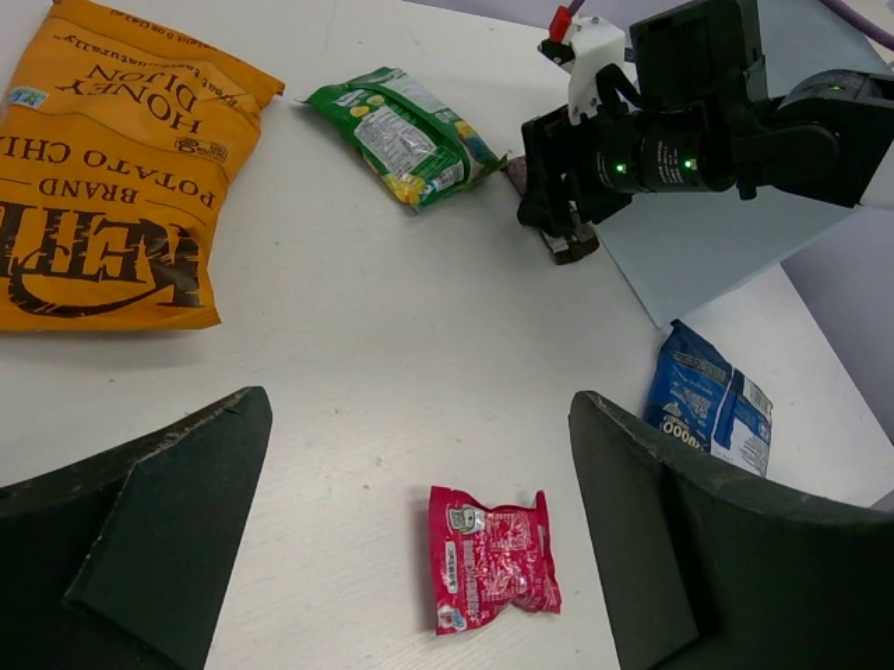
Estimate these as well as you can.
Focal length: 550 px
Could you work out how far sideways the hand must move to line up with the small red packet?
A: 4 centimeters to the right
B: 4 centimeters to the left
=> A
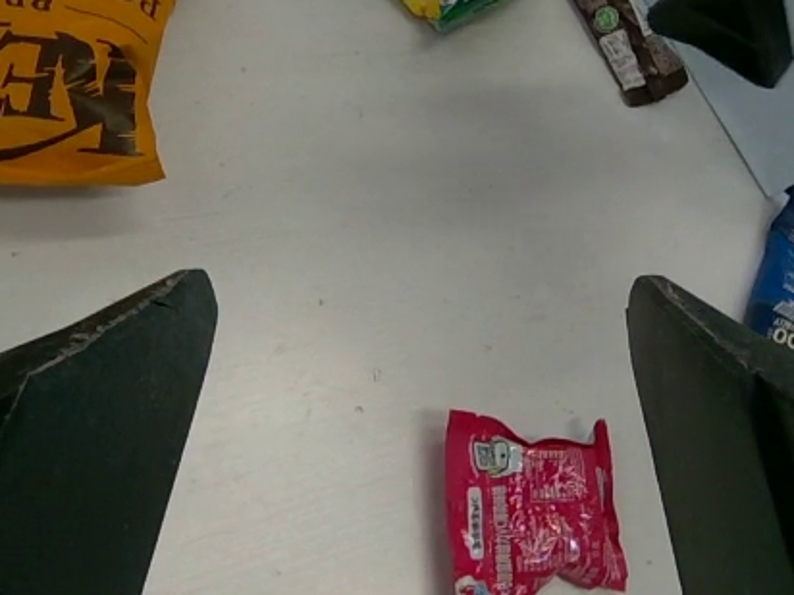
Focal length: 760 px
Could you work out how far sideways the hand must move to line up with the small red packet?
A: 5 centimeters to the left
B: 5 centimeters to the right
=> B
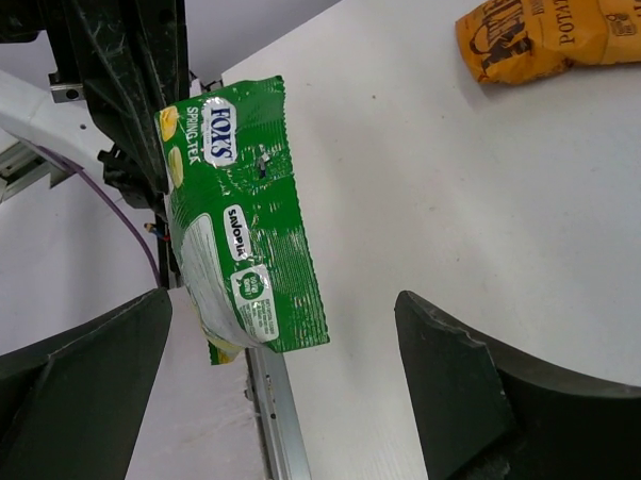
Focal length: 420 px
Could you work out how far sideways the hand must move to line up with the orange chip bag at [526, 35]?
A: 23 centimeters to the right
B: 23 centimeters to the left
=> A
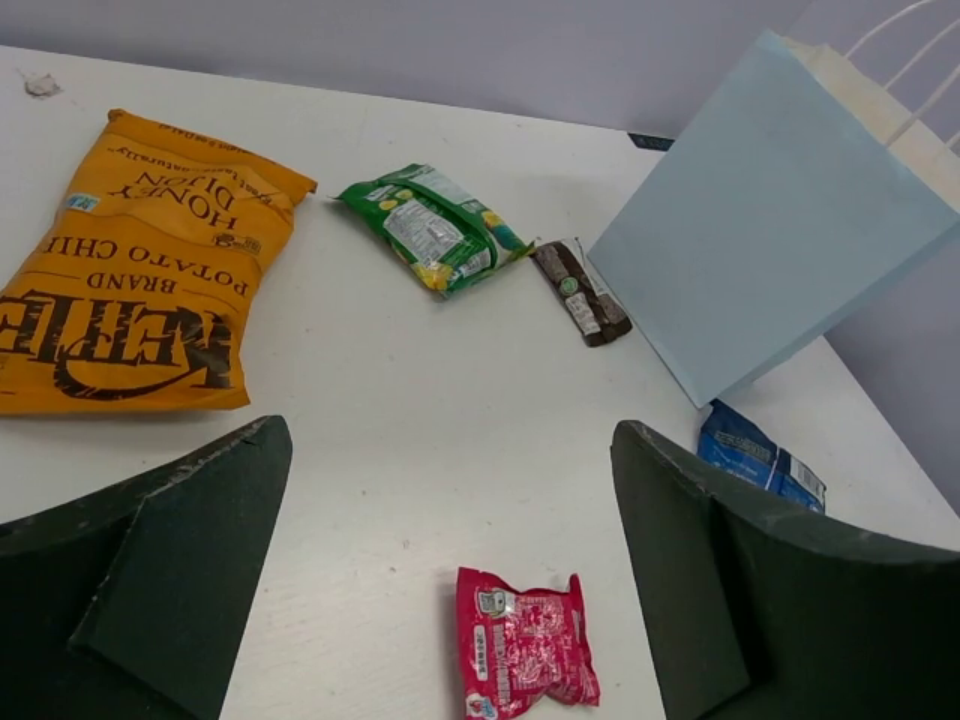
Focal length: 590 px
Could you work out how far sideways the hand must move to line up with the small red packet?
A: 4 centimeters to the right
B: 4 centimeters to the left
=> A
